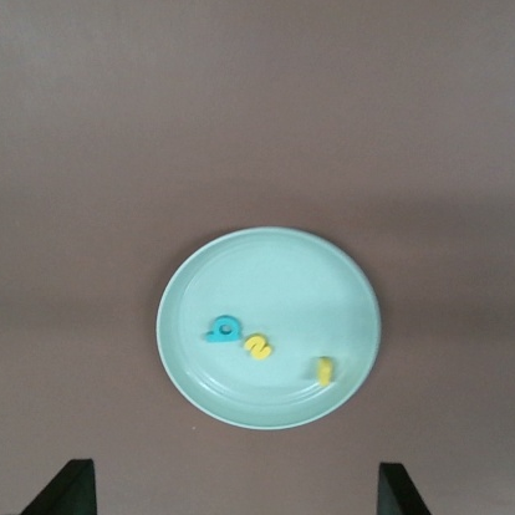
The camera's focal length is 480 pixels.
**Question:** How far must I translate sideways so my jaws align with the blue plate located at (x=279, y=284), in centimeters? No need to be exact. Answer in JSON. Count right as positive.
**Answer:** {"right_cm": 2}

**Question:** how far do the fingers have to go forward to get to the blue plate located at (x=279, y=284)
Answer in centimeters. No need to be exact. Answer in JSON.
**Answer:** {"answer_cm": 28}

